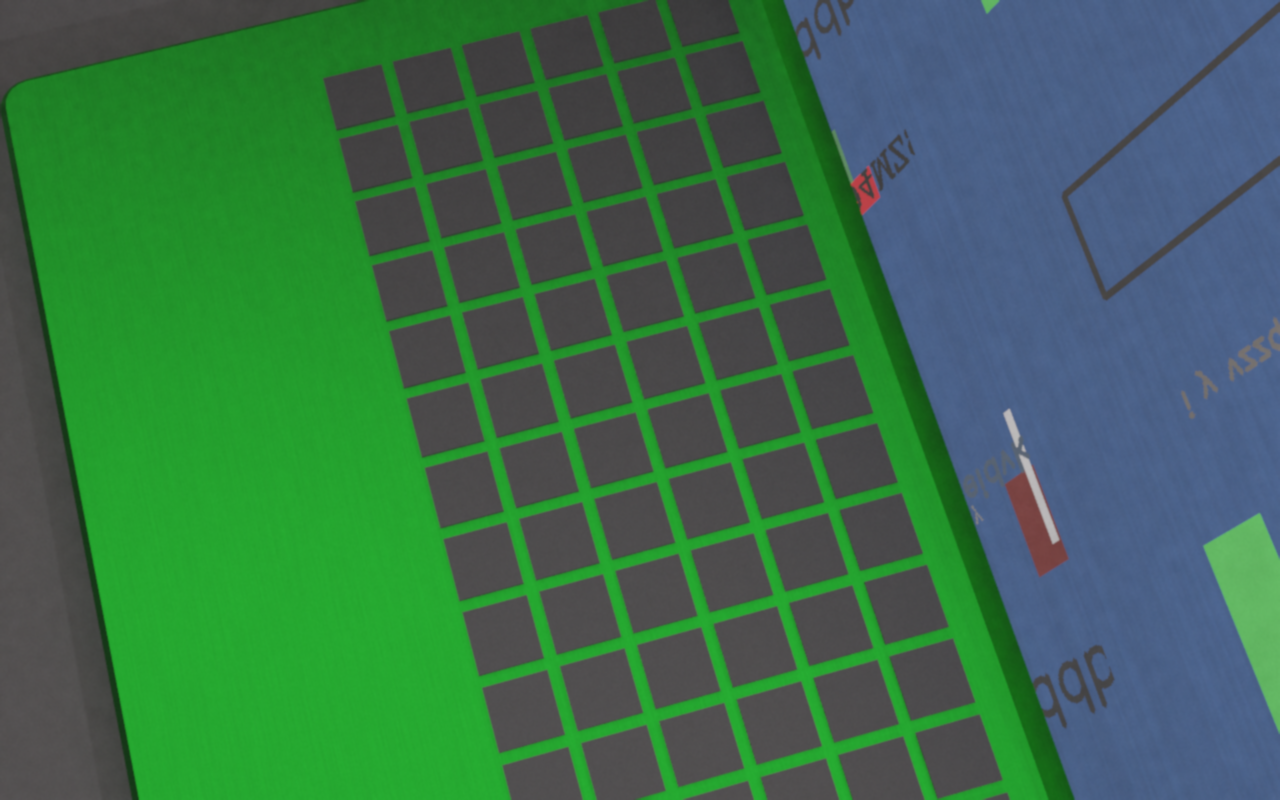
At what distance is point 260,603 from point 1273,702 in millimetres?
231

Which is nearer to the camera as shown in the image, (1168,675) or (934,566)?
(1168,675)

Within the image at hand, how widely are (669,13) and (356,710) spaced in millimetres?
205

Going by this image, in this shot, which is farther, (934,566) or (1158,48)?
(934,566)

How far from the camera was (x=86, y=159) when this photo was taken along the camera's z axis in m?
0.51

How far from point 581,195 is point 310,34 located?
0.288ft

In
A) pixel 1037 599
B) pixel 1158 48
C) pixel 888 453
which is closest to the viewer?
pixel 1158 48

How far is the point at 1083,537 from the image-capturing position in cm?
43.6

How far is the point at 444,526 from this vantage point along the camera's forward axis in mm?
475

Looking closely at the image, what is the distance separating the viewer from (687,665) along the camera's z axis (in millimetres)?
463

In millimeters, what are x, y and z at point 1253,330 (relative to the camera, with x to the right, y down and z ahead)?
(122, -14, 389)

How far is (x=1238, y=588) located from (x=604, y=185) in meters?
0.20

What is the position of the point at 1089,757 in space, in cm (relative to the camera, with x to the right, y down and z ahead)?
(10.1, 8.0, 44.0)

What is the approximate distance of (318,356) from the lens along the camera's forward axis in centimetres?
49.2

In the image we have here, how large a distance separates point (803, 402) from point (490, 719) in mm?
110

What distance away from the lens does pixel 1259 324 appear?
38.8 centimetres

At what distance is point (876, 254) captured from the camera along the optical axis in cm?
49.5

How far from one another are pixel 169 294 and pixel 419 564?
0.320 ft

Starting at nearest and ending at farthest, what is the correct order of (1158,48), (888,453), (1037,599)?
(1158,48), (1037,599), (888,453)

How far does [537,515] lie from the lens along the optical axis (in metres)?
0.48

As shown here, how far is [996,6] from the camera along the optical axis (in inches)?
17.66

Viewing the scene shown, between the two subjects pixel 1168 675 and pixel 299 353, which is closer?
pixel 1168 675

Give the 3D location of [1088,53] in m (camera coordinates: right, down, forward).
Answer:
(0.097, -0.075, 0.424)
